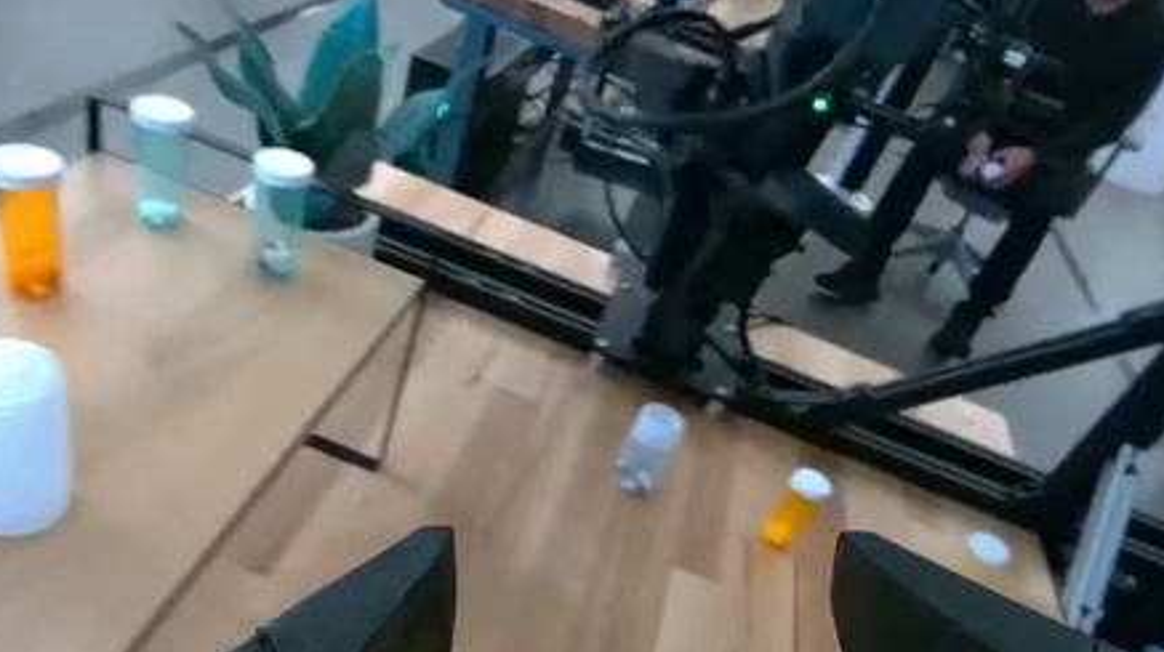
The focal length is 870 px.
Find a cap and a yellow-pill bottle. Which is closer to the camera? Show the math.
Cap: at (286, 171), depth ≈ 40.7 cm
Yellow-pill bottle: at (25, 166), depth ≈ 34.7 cm
Comparison: 34.7 < 40.7
Closer: yellow-pill bottle
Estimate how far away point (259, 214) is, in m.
0.422
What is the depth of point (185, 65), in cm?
285.8
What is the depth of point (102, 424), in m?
0.337
